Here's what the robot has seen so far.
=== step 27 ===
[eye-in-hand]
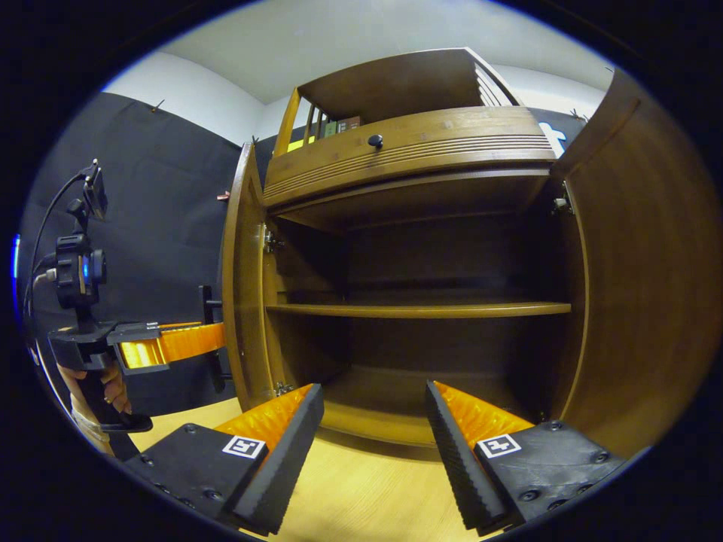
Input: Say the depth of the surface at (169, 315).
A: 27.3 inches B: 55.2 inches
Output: A: 27.3 inches
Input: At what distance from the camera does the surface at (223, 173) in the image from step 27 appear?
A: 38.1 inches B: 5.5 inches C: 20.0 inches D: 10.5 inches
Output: A: 38.1 inches
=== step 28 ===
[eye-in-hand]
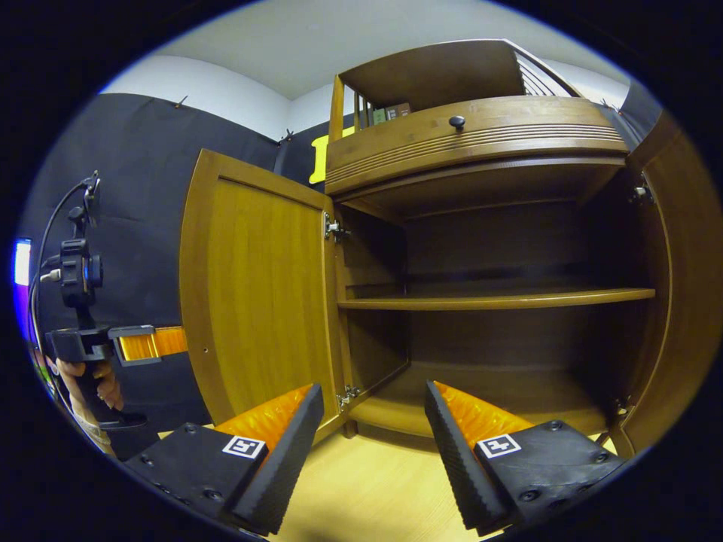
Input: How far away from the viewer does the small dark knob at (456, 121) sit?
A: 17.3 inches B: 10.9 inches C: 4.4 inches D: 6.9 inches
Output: B: 10.9 inches
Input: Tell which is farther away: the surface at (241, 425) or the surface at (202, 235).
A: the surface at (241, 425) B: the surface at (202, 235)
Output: B: the surface at (202, 235)
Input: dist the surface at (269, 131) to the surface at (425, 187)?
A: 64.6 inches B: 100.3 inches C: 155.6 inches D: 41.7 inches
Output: A: 64.6 inches
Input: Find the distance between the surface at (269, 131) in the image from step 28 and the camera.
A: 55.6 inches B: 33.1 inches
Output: A: 55.6 inches
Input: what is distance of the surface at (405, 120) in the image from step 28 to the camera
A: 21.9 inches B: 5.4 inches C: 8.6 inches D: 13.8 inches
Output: D: 13.8 inches
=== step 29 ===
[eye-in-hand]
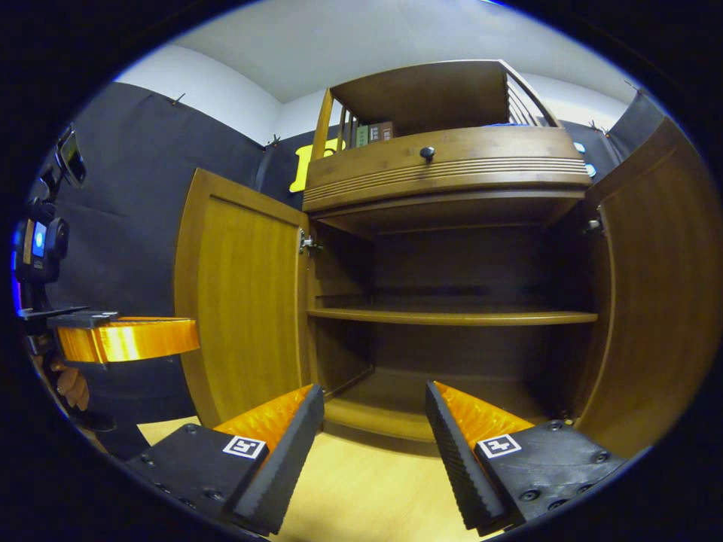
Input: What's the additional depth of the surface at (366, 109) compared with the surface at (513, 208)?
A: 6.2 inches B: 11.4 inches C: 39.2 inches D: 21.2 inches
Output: B: 11.4 inches
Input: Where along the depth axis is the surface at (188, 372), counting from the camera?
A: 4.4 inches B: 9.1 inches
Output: B: 9.1 inches
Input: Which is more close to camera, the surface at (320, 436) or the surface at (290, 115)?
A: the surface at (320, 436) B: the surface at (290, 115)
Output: A: the surface at (320, 436)
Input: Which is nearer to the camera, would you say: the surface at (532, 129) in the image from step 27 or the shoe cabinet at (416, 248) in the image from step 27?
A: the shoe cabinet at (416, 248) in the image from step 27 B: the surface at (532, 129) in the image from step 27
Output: B: the surface at (532, 129) in the image from step 27
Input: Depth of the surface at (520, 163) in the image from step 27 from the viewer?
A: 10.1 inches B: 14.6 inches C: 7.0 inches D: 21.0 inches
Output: A: 10.1 inches
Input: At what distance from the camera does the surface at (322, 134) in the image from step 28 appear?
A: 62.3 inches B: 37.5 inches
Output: B: 37.5 inches
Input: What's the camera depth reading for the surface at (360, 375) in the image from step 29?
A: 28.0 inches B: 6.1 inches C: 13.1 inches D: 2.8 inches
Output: A: 28.0 inches
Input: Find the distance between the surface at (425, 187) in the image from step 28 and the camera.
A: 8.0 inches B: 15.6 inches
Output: B: 15.6 inches
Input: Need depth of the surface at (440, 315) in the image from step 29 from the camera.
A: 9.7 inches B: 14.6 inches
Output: B: 14.6 inches
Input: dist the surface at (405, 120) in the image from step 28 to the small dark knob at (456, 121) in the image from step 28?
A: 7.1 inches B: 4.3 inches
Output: B: 4.3 inches
